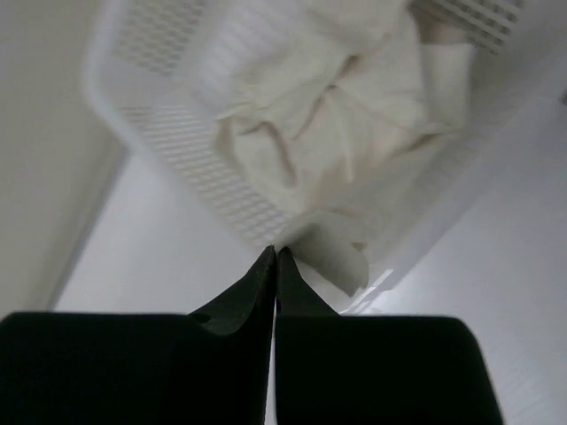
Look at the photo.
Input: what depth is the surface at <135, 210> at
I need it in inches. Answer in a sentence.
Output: The surface at <135, 210> appears at a camera distance of 19.0 in.
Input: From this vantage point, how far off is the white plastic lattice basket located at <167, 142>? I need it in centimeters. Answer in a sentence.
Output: Relative to the camera, the white plastic lattice basket located at <167, 142> sits at a depth of 33.2 cm.
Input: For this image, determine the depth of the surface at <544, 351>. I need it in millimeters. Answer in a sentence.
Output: The surface at <544, 351> is at a depth of 284 mm.
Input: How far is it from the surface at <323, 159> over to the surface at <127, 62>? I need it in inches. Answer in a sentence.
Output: The distance of the surface at <323, 159> from the surface at <127, 62> is about 9.0 in.
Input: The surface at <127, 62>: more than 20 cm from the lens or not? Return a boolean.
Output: True
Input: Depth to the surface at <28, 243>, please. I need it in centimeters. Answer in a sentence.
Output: The z-distance from the camera to the surface at <28, 243> is 47.2 cm.
